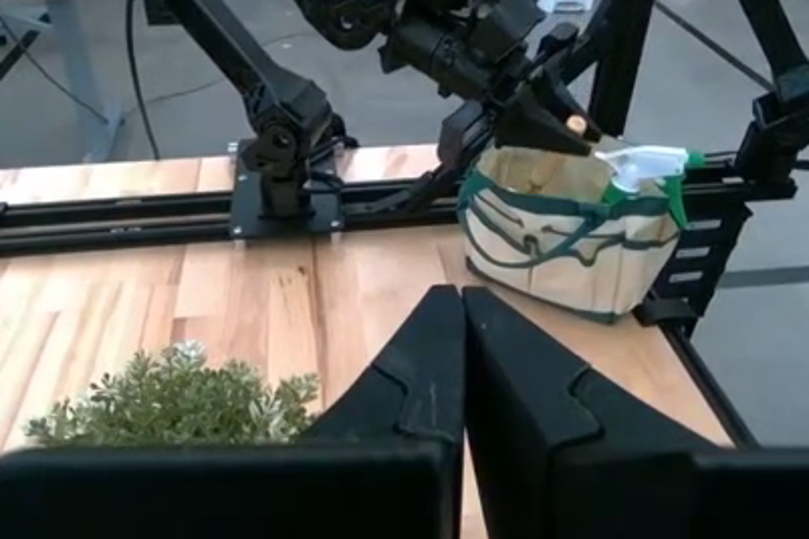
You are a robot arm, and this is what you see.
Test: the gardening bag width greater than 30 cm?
No
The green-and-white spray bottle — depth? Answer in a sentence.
The camera depth at the green-and-white spray bottle is 59.9 cm.
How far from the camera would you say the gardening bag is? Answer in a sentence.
The z-distance from the camera to the gardening bag is 58.2 cm.
